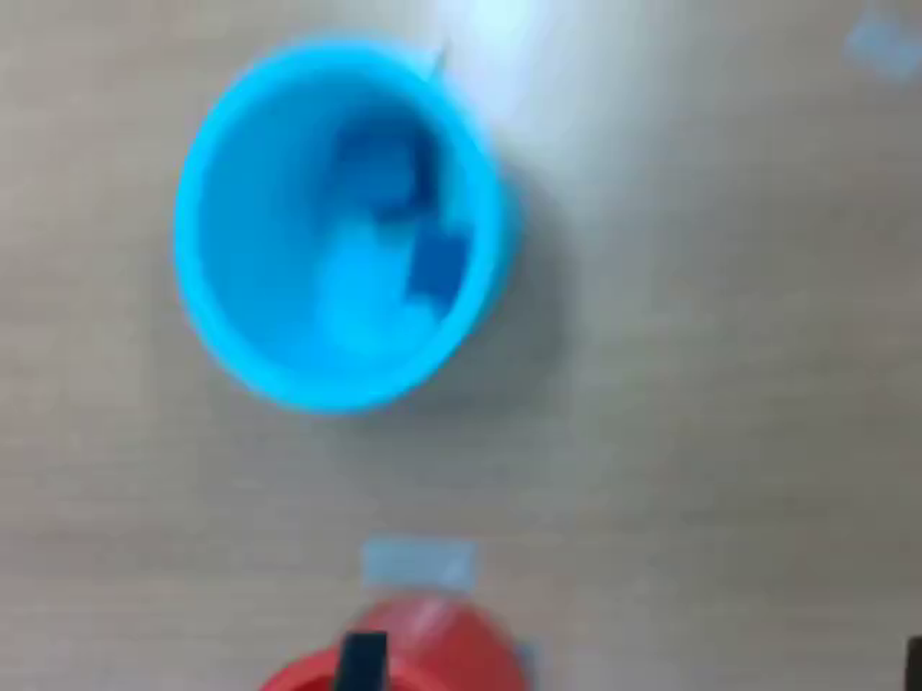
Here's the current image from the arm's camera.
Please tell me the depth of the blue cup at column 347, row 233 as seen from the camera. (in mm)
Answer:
I'd say 321 mm.
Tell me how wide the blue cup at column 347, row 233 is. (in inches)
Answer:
About 4.0 in.
